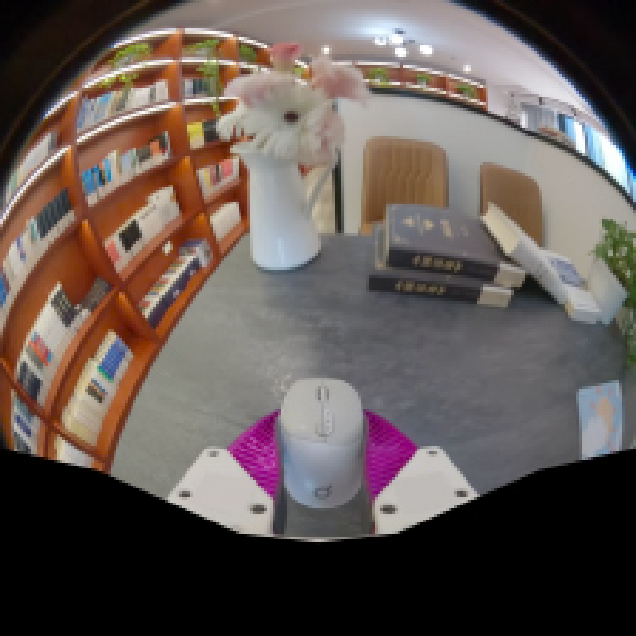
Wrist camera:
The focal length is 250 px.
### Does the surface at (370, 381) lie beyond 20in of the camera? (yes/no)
No

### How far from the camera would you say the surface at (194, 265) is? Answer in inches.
About 63.8in

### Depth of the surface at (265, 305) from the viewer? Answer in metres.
About 0.356m

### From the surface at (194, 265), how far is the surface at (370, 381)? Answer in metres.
About 1.723m

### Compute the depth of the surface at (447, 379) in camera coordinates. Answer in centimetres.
About 24.8cm

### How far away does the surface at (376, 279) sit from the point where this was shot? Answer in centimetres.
About 34.1cm

